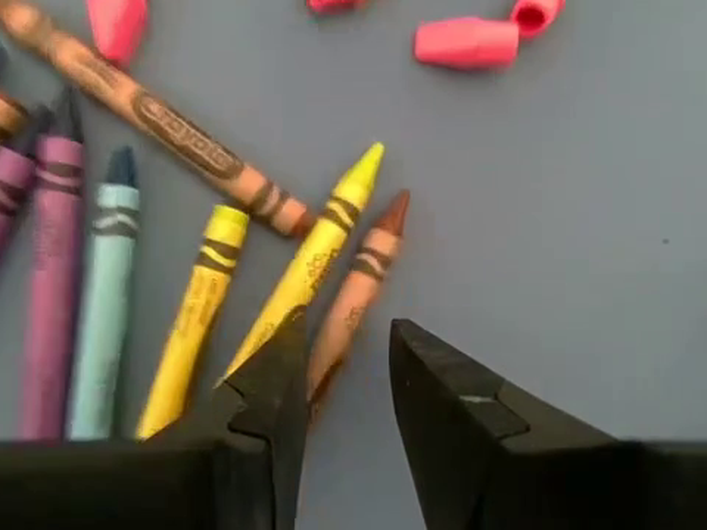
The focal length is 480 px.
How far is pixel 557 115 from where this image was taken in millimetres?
139

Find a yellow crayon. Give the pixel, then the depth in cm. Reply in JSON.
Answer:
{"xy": [314, 258], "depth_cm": 11.1}

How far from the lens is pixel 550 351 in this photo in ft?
0.44

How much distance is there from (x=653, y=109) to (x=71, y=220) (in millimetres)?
160

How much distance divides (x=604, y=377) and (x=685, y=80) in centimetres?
9.1

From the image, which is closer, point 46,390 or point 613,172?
point 46,390

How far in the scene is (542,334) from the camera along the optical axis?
0.440 feet

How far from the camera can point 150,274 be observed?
0.11 m

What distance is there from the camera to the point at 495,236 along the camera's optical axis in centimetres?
13.2

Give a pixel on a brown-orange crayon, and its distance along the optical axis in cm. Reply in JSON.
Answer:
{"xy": [358, 287], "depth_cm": 11.4}

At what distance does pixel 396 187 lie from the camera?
125mm

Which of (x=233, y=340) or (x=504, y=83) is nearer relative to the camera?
(x=233, y=340)

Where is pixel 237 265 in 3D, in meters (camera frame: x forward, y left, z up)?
(0.112, 0.028, 0.000)

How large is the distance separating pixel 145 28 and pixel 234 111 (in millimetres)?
29

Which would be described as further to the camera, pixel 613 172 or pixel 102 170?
pixel 613 172

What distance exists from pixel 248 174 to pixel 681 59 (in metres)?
0.14

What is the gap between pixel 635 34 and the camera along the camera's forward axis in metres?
0.15

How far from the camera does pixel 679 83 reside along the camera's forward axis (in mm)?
152

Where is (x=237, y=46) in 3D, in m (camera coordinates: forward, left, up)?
(0.115, 0.029, 0.054)
